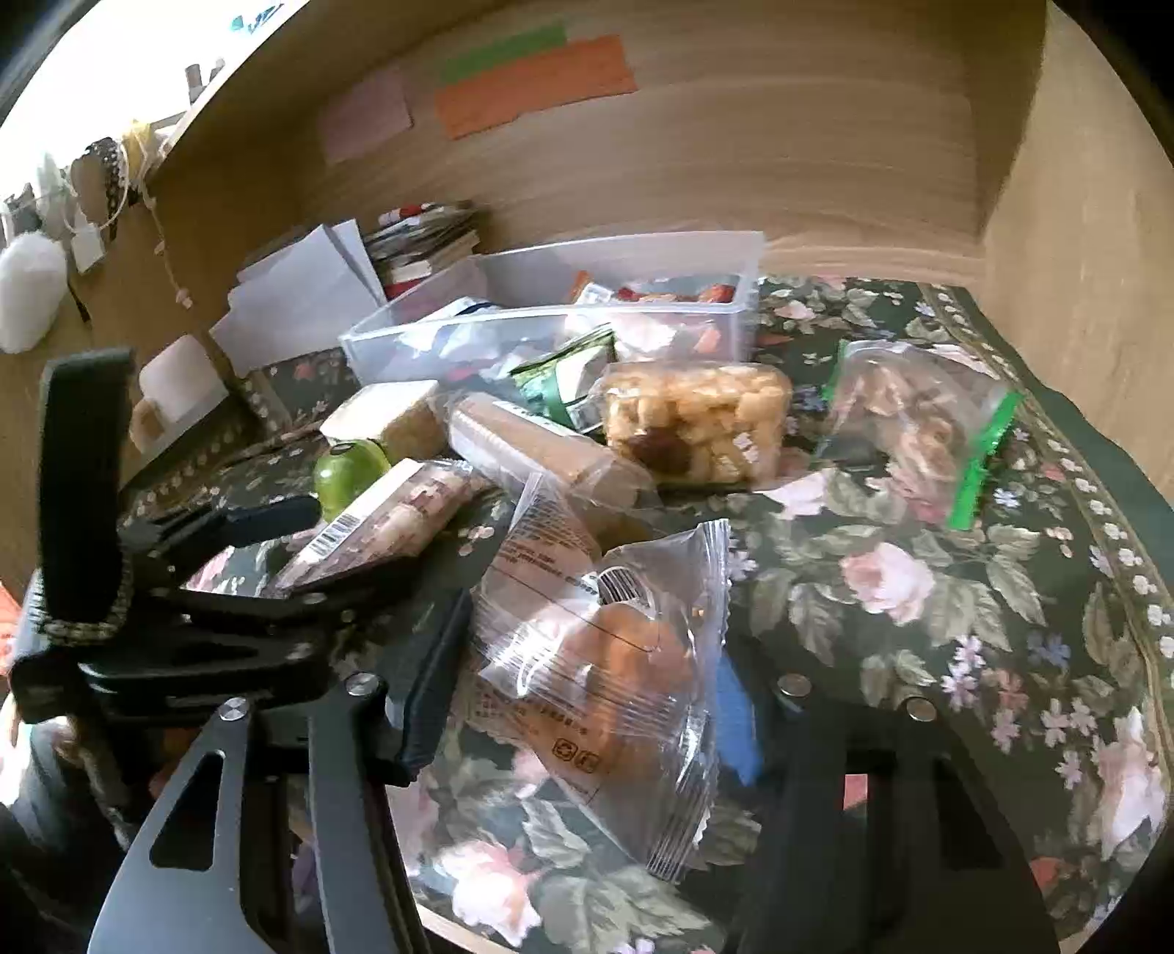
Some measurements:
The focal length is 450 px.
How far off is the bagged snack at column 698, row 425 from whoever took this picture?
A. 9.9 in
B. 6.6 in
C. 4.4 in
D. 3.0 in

B

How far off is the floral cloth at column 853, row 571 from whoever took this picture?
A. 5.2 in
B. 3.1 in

A

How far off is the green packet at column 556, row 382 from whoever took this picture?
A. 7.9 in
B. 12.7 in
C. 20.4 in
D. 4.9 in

A

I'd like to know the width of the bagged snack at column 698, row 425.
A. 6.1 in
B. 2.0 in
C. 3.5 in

B

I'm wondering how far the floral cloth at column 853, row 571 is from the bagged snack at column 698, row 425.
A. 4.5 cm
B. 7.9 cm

B

